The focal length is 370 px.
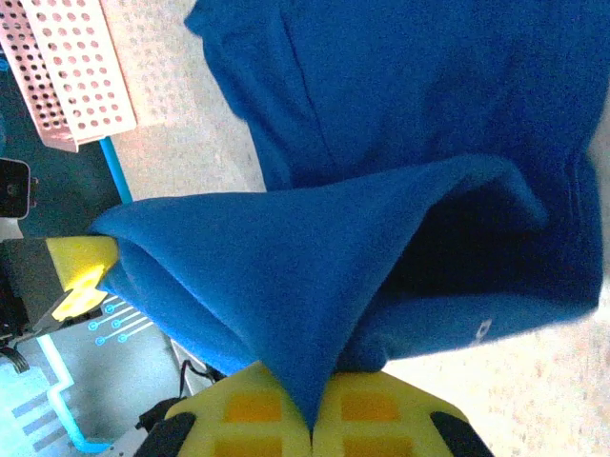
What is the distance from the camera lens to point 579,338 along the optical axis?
7.34 inches

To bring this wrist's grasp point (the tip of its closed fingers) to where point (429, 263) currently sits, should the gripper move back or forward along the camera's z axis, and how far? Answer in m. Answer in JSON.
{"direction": "forward", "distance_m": 0.115}

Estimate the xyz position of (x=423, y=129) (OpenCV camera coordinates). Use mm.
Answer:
(64, -56, 203)

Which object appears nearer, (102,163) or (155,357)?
(102,163)

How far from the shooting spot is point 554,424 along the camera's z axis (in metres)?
0.215

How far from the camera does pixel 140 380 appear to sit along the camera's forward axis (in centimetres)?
80.9

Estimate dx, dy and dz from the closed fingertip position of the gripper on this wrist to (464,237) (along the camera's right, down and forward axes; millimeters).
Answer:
(81, -32, 100)

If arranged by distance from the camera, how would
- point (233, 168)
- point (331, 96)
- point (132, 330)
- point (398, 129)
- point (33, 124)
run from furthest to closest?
point (132, 330) → point (33, 124) → point (233, 168) → point (331, 96) → point (398, 129)

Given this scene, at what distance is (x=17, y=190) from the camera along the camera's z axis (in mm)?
266

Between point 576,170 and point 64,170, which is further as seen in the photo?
point 64,170

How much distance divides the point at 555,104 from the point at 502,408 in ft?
0.617

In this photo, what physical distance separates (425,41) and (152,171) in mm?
449

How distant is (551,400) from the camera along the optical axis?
21.0 cm

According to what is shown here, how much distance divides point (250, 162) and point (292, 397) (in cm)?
29.1

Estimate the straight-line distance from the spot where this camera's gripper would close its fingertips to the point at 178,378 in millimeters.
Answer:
887

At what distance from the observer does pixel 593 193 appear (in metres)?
0.157

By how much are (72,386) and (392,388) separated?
84.7 centimetres

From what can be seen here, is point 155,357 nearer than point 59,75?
No

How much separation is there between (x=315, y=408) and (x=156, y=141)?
0.485 meters

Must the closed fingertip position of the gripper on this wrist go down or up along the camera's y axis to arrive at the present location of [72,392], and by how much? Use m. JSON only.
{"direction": "down", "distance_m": 0.279}

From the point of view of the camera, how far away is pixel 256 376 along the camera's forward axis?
76 mm

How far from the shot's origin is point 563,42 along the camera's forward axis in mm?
146

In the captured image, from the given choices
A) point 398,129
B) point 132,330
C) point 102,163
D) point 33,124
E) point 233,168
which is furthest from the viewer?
point 132,330

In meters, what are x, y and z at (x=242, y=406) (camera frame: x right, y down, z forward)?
(-0.012, 0.033, 0.070)

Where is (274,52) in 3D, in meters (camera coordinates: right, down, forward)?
(-0.022, -0.127, 0.262)

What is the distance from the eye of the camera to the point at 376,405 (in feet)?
0.233
